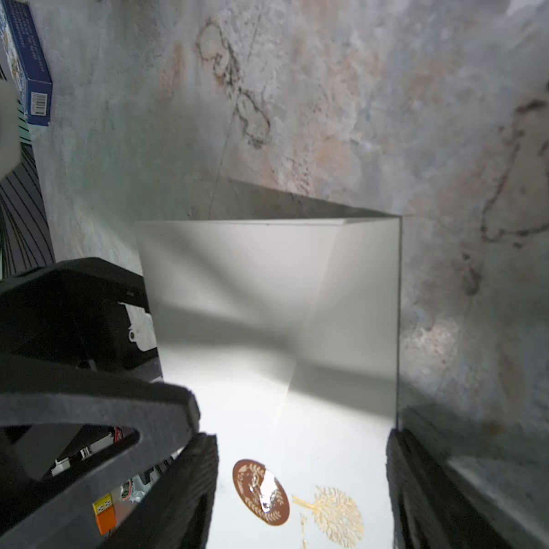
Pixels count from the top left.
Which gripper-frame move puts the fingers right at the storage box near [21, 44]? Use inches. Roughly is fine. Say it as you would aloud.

Left nine inches, up five inches and forward nine inches.

